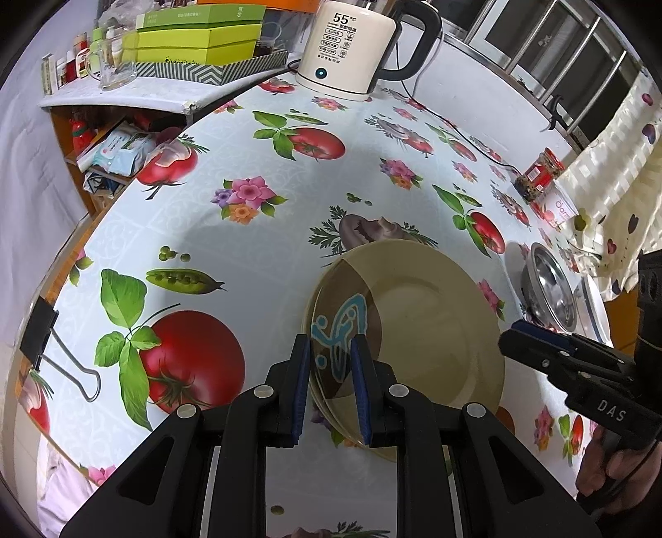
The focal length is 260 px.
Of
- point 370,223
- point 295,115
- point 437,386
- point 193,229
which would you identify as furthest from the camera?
point 295,115

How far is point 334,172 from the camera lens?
9.45 inches

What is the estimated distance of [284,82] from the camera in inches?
13.40

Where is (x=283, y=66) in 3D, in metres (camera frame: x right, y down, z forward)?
(-0.100, -0.464, 0.407)

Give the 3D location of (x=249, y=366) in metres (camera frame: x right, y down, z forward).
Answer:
(-0.046, 0.051, 0.138)

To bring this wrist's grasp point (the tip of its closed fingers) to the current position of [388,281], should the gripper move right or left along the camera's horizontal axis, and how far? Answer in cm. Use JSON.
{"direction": "right", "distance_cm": 3.9}

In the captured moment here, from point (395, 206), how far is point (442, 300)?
0.373 feet

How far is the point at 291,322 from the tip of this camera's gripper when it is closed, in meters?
0.037

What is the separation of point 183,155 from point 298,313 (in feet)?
0.618

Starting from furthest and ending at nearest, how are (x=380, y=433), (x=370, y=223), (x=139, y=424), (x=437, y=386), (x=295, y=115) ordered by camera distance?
(x=295, y=115) → (x=370, y=223) → (x=437, y=386) → (x=139, y=424) → (x=380, y=433)

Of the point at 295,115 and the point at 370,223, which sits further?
the point at 295,115

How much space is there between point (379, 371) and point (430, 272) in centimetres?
10.8

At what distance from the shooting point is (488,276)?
241 mm

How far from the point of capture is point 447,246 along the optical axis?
0.239m

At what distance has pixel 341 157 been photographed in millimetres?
257

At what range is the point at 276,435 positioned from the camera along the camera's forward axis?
0.065 metres

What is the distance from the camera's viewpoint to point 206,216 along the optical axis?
17.5 centimetres

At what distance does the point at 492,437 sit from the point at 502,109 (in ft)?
2.665

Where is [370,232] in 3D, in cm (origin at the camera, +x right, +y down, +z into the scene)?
(3.6, -3.9, 21.4)

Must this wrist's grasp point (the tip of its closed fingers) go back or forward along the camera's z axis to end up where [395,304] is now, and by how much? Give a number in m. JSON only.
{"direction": "forward", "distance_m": 0.030}

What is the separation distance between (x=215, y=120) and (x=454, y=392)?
0.348 metres

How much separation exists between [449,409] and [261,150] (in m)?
0.257

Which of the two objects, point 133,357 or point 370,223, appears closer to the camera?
point 133,357

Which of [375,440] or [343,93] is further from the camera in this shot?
[343,93]

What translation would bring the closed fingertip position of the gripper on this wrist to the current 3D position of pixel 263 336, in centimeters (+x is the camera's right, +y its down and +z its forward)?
(-4.0, 0.1, 1.8)

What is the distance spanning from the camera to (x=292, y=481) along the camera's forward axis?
110 mm

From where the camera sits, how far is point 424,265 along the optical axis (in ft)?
0.575
